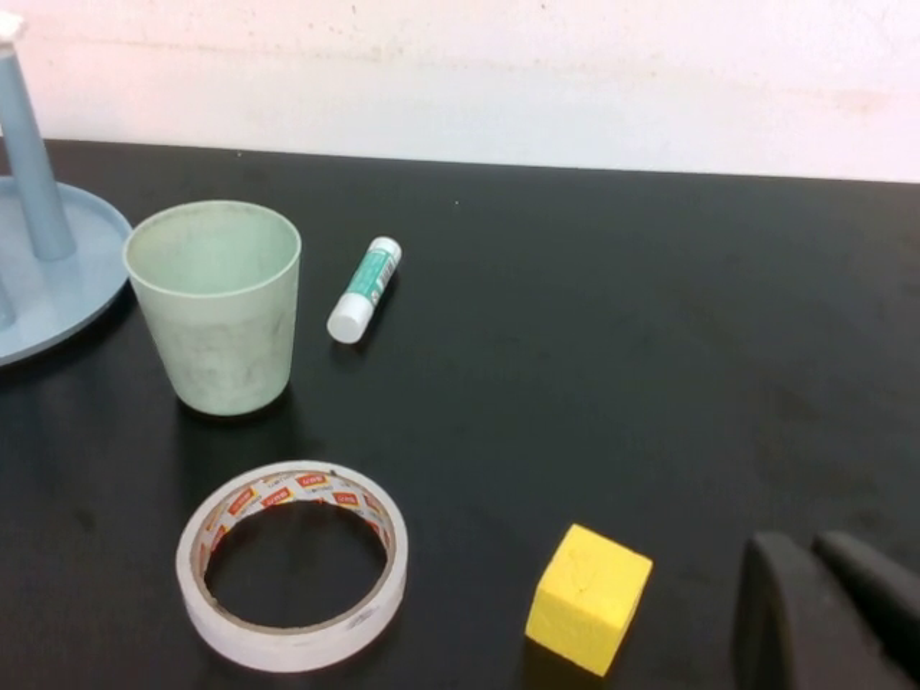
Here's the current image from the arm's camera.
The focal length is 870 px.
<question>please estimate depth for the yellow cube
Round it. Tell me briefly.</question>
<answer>Depth: 33 cm.</answer>
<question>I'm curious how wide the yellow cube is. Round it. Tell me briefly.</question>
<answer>4 cm, roughly.</answer>
